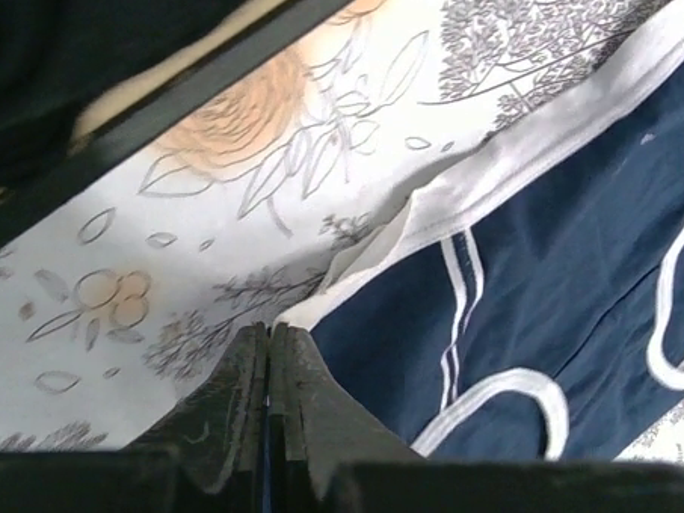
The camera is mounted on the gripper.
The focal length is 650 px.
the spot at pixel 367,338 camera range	0.18 meters
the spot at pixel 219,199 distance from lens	0.14 meters
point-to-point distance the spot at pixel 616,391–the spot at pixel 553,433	0.04 meters
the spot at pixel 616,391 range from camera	0.29 meters
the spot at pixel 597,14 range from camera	0.19 meters
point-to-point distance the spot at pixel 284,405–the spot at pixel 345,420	0.01 meters
